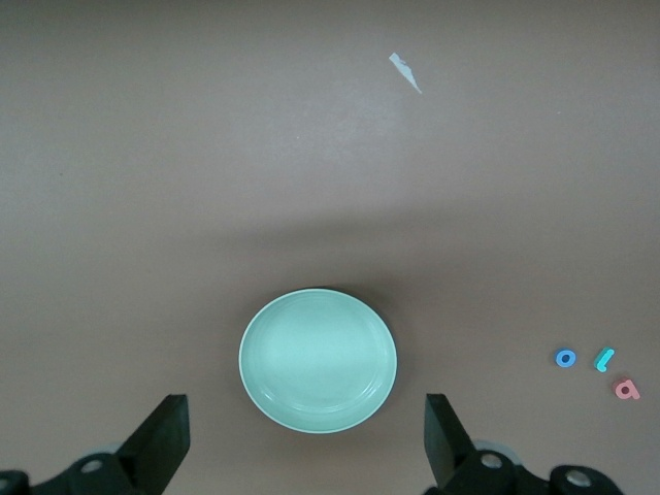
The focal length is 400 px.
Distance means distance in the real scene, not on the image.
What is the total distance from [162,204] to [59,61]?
19.8 centimetres

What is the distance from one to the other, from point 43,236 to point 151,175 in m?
0.17

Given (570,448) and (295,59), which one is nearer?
(295,59)

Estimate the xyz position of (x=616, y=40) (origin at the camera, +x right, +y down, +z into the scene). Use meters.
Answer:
(0.314, -0.235, 0.441)

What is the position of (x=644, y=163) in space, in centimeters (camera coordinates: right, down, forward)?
(36.7, -10.4, 46.7)

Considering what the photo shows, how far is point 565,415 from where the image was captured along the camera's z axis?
53.8 cm

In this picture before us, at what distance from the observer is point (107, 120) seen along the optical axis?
1.551 ft

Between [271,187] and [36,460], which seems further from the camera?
[36,460]

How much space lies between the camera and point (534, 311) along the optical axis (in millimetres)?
509

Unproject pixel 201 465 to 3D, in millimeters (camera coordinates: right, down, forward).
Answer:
(-189, 307, 569)

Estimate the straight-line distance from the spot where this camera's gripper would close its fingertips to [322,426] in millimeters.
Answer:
400

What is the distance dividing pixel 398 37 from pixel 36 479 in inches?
30.47

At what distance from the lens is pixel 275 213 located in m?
0.49

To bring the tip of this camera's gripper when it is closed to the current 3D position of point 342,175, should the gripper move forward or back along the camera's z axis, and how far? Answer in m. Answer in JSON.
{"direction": "forward", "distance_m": 0.316}

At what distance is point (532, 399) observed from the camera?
0.53 metres

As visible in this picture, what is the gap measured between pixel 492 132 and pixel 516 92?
5.0 cm

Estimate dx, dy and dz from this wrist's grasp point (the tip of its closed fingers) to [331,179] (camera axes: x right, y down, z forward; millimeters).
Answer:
(8, -149, 317)

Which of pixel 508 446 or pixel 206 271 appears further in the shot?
pixel 508 446

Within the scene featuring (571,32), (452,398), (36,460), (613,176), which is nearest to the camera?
(571,32)

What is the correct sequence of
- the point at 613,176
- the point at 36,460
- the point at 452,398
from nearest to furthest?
the point at 613,176
the point at 452,398
the point at 36,460

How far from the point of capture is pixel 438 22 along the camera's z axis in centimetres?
44.1

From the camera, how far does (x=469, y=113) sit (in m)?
0.46

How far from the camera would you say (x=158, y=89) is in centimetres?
46.4

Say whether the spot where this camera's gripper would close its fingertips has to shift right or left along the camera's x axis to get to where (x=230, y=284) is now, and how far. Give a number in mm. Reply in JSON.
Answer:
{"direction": "left", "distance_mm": 121}

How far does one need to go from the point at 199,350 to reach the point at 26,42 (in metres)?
0.42

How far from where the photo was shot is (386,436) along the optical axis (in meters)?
0.55

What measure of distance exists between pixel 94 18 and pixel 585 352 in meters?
0.72
